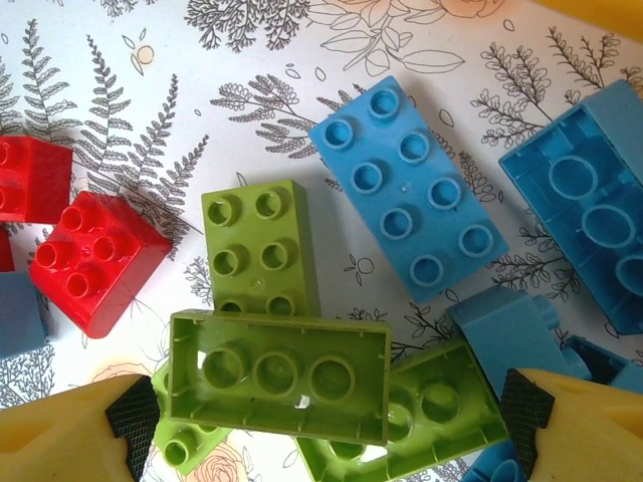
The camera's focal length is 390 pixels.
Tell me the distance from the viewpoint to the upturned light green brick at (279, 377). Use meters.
0.114 meters
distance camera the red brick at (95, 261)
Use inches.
5.4 inches
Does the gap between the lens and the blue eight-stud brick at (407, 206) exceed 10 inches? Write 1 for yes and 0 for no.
0
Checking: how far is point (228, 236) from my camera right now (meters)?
0.125 meters
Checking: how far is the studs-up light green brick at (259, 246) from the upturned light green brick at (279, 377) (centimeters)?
4.0 centimeters
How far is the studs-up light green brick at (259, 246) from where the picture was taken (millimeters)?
123 millimeters
